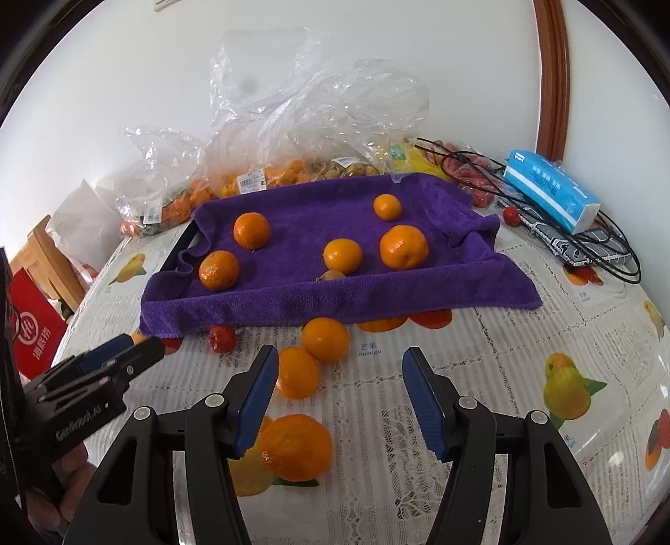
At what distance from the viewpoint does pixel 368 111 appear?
27.6 cm

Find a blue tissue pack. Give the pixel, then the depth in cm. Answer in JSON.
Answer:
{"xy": [549, 193], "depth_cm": 26.3}

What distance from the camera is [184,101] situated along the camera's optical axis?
13.97 inches

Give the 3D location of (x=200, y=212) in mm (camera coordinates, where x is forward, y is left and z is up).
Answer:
(317, 198, 103)

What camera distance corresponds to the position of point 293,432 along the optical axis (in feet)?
0.395

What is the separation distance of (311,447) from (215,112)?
39.3 centimetres

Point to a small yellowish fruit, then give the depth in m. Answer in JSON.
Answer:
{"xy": [332, 276], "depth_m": 0.210}

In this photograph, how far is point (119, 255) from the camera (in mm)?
348

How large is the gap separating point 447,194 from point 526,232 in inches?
5.19

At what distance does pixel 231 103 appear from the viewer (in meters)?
0.208

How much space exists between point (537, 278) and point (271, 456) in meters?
0.288

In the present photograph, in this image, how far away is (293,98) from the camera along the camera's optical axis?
0.268 m

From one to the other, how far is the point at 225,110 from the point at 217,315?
0.216 metres

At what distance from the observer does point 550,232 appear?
0.245 meters

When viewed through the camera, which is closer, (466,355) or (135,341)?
(466,355)

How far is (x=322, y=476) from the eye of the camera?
0.123m

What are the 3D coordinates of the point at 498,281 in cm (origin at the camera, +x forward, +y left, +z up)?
(19.1, -13.5, 0.3)

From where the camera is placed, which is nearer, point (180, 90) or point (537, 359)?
point (537, 359)

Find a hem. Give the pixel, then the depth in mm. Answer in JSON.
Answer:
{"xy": [335, 305], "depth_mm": 196}

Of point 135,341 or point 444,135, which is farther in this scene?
point 444,135
